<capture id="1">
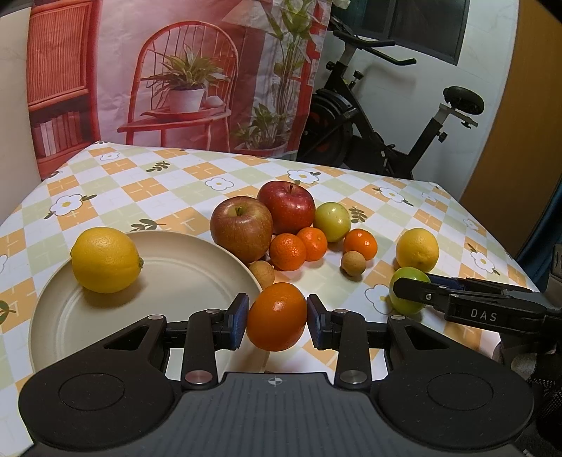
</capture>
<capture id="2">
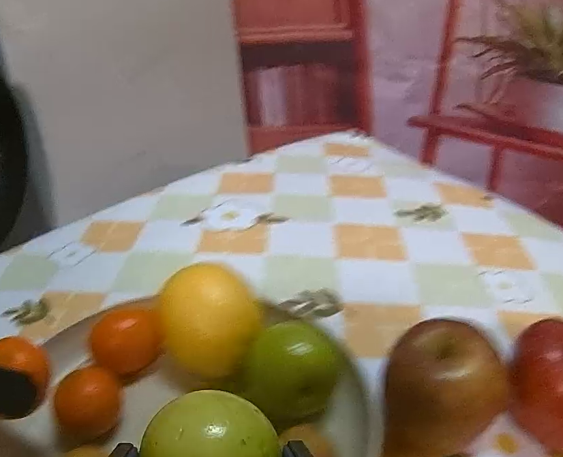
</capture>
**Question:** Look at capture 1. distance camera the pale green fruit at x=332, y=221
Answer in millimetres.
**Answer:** 313 millimeters

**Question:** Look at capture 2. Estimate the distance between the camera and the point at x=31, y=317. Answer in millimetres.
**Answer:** 332 millimeters

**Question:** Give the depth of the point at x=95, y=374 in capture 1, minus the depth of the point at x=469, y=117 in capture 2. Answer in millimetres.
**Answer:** -774 millimeters

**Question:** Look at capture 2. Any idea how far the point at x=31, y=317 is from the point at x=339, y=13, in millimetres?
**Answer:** 653 millimeters

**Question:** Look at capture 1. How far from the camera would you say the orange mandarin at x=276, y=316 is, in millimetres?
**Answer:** 144 millimeters

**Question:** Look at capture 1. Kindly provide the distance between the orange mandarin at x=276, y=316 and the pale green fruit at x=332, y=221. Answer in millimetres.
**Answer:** 193 millimeters

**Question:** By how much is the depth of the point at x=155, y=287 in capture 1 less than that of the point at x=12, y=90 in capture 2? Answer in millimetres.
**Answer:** 847 millimeters

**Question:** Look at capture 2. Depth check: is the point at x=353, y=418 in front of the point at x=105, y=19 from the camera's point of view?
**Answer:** yes

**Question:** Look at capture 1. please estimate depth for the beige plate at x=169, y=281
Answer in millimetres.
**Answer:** 235 millimeters

